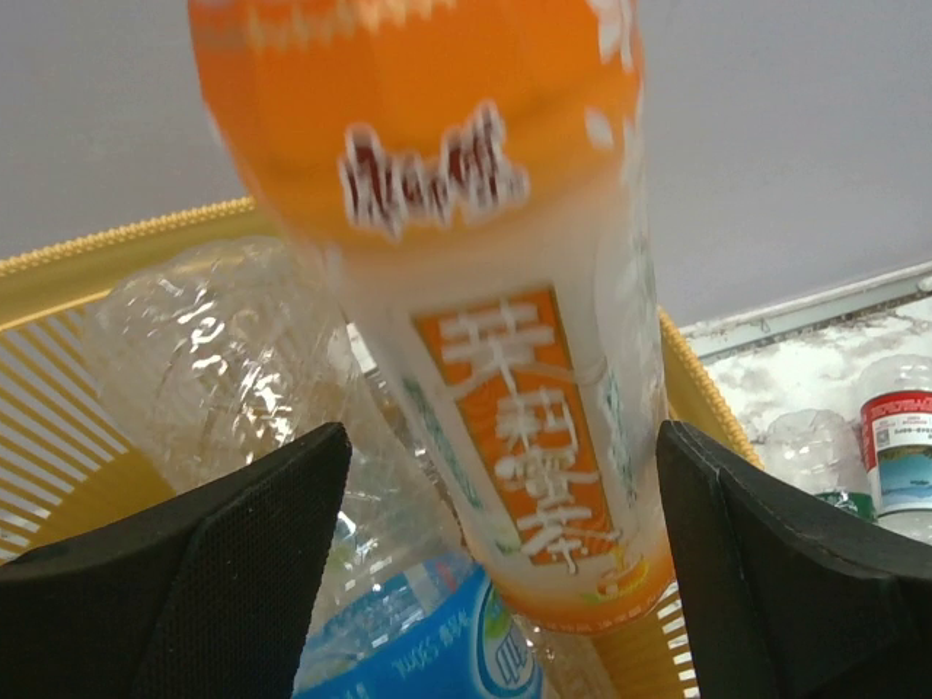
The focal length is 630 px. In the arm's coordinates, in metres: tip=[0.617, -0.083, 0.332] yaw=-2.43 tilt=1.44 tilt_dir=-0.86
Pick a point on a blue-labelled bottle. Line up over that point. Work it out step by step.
Blue-labelled bottle: at (411, 654)
Where the gripper would land: (500, 436)
Error right in the picture ≈ -0.019 m
Error up in the picture ≈ -0.044 m
Picture right, in the arm's axes = (cos(yaw), sin(yaw)) = (cos(-2.43), sin(-2.43)) = (-0.757, -0.653)
Picture up, in the arm's axes = (-sin(yaw), cos(yaw)) = (0.653, -0.757)
Move = error right × picture right + error up × picture up = -0.019 × (-0.757, -0.653) + (-0.044) × (0.653, -0.757) = (-0.014, 0.046) m
Target = tip + move = (0.617, -0.083) + (-0.014, 0.046) = (0.603, -0.037) m
Length of the move = √((-0.014)² + 0.046²) = 0.048 m
Lined up before the move (within 0.02 m)? 0.048 ≥ 0.02, so no
